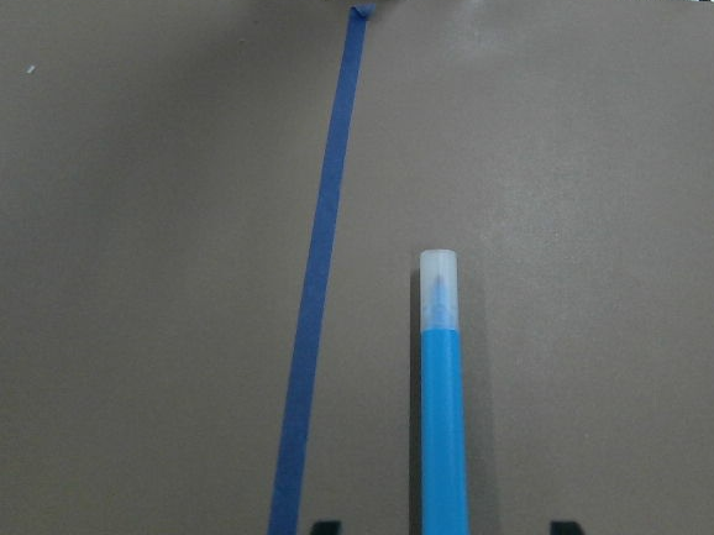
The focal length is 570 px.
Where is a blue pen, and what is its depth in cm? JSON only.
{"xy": [446, 517], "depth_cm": 19.1}
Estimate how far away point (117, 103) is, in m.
0.298
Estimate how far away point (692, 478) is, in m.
0.224
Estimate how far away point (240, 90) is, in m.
0.304
